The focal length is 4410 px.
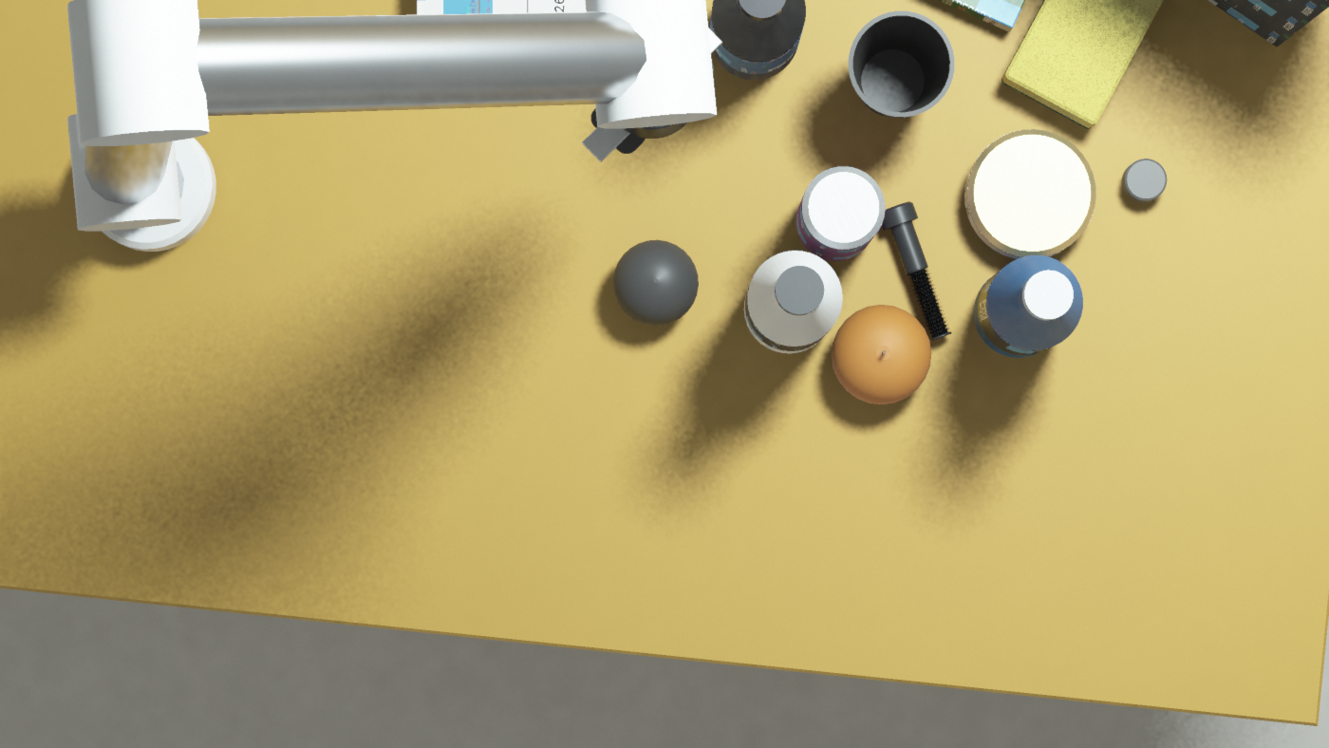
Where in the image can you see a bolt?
(915,264)

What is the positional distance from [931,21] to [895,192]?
152 mm

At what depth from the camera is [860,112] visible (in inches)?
115.80

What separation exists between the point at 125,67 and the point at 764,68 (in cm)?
73.9

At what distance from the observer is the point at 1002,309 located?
2.780 metres

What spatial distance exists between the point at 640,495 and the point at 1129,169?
389 mm

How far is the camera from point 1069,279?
2.782 m

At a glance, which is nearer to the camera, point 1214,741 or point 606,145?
point 606,145

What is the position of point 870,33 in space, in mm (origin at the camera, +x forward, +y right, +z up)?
(2855, 134, 220)

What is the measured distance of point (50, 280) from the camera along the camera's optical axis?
2937 millimetres

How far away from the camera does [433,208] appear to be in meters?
2.939

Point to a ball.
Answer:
(655, 283)

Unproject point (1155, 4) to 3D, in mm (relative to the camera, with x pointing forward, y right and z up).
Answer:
(2906, 324, 244)

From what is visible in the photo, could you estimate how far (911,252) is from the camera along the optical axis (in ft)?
9.573

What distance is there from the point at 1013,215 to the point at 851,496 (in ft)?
0.707

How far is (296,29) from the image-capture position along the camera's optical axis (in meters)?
2.279

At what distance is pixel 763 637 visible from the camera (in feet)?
9.610

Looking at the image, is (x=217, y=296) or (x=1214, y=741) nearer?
(x=217, y=296)

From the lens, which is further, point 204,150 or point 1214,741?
point 1214,741
